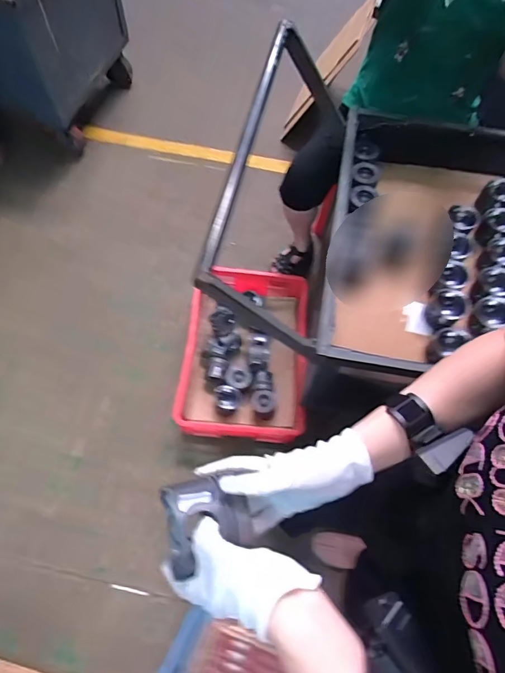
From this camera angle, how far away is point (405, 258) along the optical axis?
3.569 feet

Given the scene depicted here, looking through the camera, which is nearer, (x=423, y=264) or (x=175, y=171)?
(x=423, y=264)

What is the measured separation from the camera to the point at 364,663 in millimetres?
307

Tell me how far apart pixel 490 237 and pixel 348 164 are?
445 millimetres

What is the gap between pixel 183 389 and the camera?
4.399 feet

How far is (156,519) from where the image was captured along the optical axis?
1.326 m

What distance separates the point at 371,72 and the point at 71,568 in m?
1.685

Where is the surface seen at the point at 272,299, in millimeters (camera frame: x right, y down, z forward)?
(76, -141, 1588)

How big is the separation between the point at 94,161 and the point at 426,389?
6.363ft

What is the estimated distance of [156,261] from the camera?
1714mm

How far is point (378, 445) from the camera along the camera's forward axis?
42.0 cm

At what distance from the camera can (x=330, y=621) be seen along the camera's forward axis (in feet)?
1.029

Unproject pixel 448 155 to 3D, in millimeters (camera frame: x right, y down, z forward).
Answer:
(545, -503, 1145)

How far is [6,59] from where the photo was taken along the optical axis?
4.784ft

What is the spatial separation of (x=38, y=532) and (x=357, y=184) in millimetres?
1395

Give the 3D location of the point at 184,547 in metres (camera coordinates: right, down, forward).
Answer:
(-0.062, 0.193, 0.377)

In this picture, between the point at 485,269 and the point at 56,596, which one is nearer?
the point at 485,269

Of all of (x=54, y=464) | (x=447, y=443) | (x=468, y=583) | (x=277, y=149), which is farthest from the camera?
(x=277, y=149)

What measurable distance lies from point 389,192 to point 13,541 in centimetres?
151.9

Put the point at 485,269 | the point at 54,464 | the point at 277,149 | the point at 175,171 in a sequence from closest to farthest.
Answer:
the point at 485,269, the point at 54,464, the point at 175,171, the point at 277,149

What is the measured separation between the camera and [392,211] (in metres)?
1.140

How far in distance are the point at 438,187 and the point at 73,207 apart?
1478mm

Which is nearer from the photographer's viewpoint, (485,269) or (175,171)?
(485,269)
